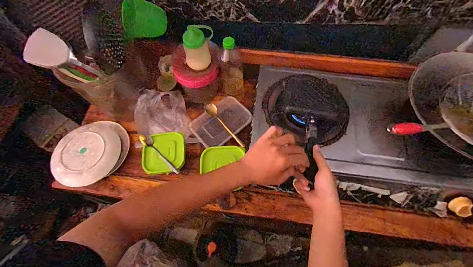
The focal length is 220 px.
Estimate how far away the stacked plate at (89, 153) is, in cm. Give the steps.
Edge pixels: (50, 172), (128, 134)
Physical size ≈ 26.3 cm
Apparent size = √((128 - 50)² + (172 - 134)²) = 87 px
Depth = focal length × physical size / apparent size = 220 × 26.3 / 87 = 66.5 cm
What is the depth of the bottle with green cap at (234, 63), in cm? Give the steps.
Edge pixels: (230, 36), (234, 96)
Physical size ≈ 19.1 cm
Apparent size = √((234 - 230)² + (96 - 36)²) = 60 px
Depth = focal length × physical size / apparent size = 220 × 19.1 / 60 = 70.0 cm
